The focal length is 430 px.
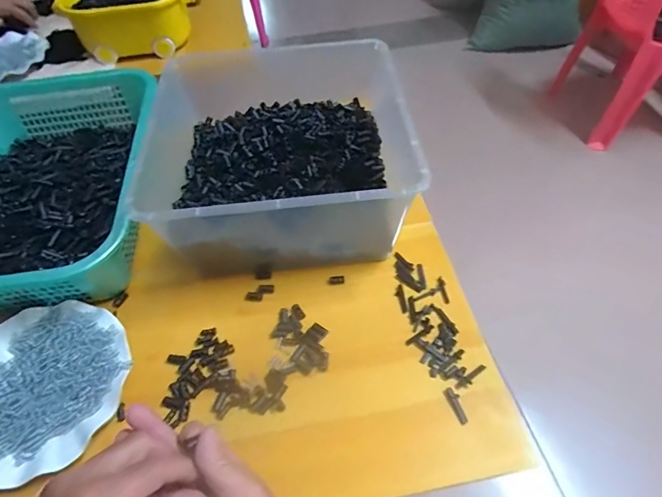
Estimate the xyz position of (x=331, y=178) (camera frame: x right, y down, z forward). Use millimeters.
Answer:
(1, -93, 568)

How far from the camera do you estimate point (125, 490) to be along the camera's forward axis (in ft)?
0.867

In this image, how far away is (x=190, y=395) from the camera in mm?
434

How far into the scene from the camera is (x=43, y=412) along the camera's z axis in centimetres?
41.7

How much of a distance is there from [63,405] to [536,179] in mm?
1485

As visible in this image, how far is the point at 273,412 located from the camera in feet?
1.387

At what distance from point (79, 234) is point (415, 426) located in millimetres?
433

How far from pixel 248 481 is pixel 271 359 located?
0.540 feet

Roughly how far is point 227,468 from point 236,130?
0.445 m

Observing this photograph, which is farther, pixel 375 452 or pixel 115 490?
pixel 375 452

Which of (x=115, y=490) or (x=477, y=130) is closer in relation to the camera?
(x=115, y=490)

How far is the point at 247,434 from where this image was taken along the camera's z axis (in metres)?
0.411

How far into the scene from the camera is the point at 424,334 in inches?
18.35

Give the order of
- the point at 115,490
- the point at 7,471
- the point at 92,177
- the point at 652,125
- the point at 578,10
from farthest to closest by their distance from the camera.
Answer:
the point at 578,10, the point at 652,125, the point at 92,177, the point at 7,471, the point at 115,490

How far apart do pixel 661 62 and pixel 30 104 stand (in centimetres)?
150.3

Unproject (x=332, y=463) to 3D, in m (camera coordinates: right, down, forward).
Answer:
(0.001, 0.198, 0.395)

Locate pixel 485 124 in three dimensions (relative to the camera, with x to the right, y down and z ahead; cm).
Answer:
(55.1, -44.3, 153.0)

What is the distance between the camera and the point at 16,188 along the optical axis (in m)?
0.562

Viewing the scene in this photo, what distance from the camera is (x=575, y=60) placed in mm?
1476

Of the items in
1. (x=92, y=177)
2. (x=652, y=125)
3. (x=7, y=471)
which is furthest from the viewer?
(x=652, y=125)

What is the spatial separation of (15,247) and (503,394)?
56.7 centimetres

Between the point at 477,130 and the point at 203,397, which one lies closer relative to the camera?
the point at 203,397

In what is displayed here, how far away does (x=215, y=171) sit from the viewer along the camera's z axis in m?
0.567
